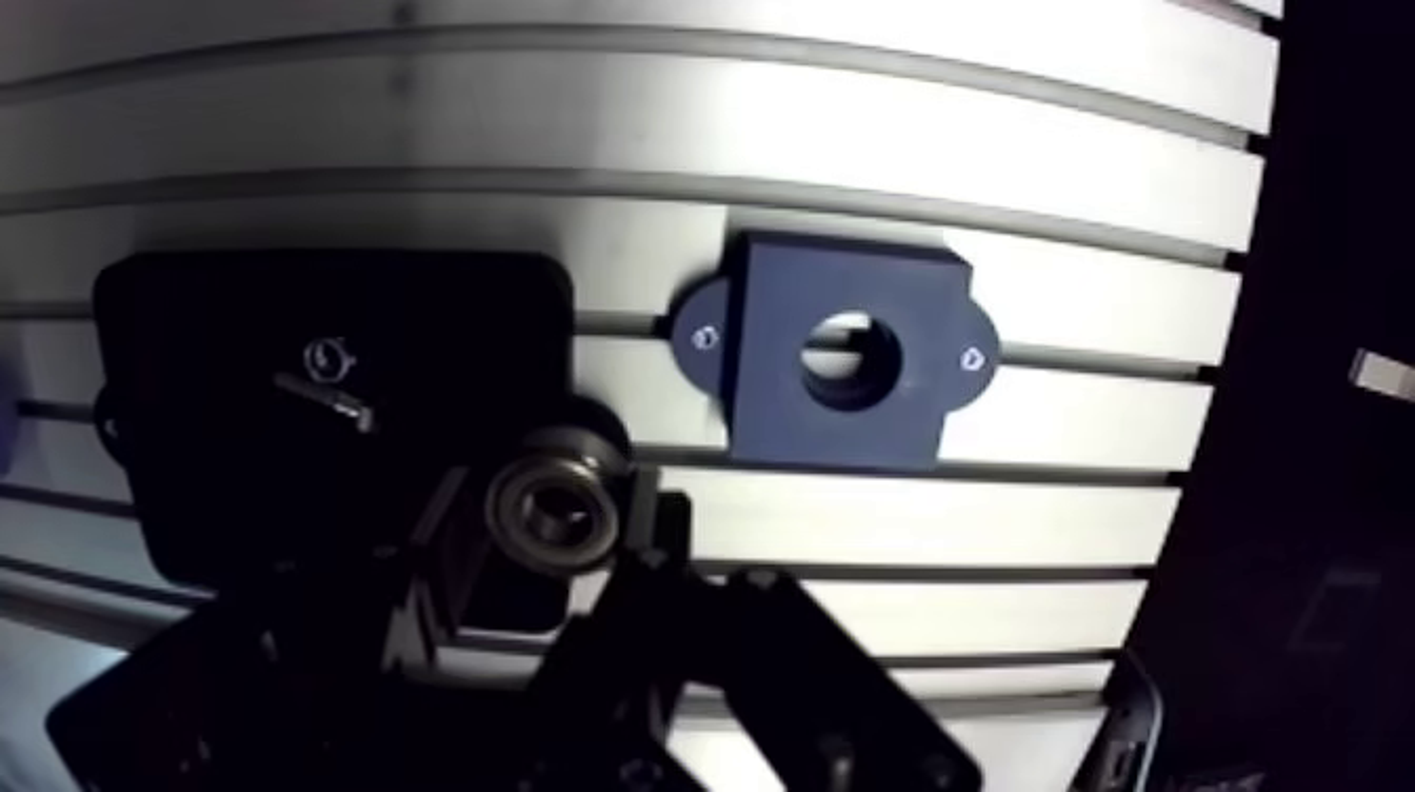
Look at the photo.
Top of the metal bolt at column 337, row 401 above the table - 0.9 in
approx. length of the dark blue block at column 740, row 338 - 4.5 in
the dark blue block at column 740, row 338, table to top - 1.0 in
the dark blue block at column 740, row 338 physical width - 3.0 in
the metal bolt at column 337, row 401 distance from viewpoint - 10.8 in
